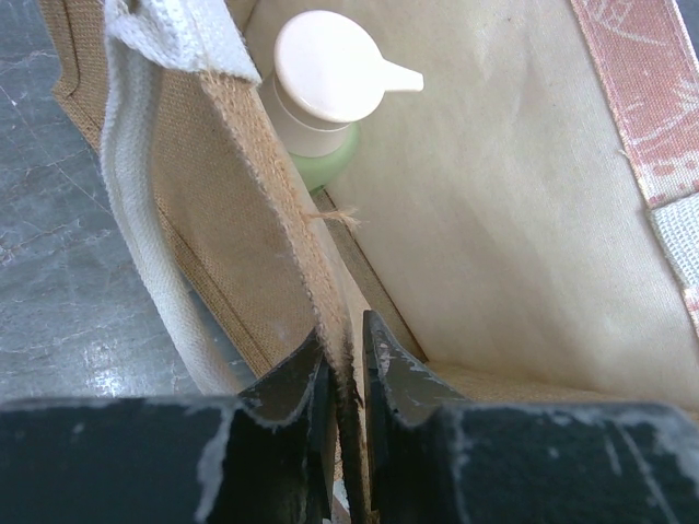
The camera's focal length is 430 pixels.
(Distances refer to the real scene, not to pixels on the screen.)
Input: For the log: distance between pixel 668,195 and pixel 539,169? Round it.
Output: Close to 0.05 metres.
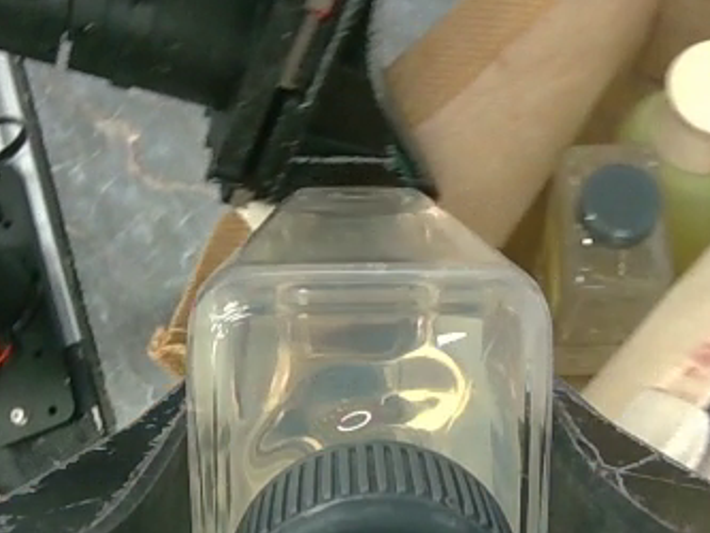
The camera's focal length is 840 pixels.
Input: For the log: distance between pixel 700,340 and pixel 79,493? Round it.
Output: Close to 0.26 metres.
